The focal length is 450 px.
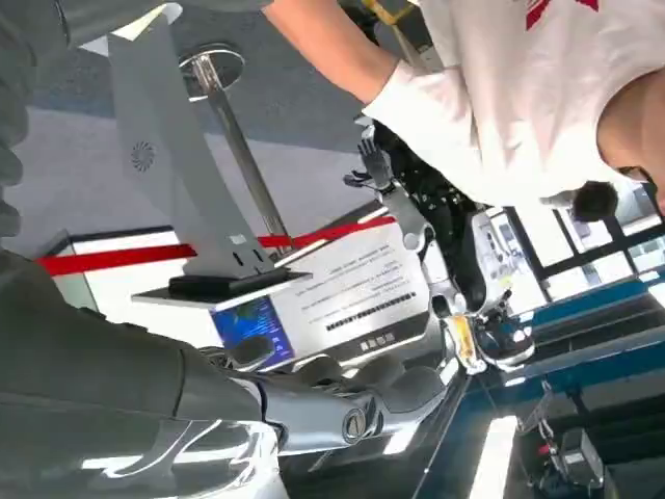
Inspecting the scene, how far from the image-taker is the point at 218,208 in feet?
4.376

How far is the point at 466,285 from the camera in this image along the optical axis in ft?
5.782

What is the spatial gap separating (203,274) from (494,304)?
1143 millimetres

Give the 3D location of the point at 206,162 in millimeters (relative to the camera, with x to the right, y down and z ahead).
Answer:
(-390, -267, 1380)

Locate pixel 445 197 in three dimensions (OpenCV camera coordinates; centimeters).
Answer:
(44.6, -20.9, 179.8)

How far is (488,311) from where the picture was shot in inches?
74.17

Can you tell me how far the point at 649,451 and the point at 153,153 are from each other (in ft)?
10.377

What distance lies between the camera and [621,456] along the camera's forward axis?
2745 millimetres

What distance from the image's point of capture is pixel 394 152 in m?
1.805

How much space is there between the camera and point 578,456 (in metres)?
1.734

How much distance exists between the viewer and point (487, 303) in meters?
1.764

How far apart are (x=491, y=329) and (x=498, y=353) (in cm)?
10.3

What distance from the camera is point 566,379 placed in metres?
3.660

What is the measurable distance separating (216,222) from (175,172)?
0.615ft

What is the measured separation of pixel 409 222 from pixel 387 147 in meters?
0.332

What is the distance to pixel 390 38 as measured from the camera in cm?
197.9

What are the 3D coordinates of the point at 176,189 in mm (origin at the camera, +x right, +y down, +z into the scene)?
(-454, -173, 1295)
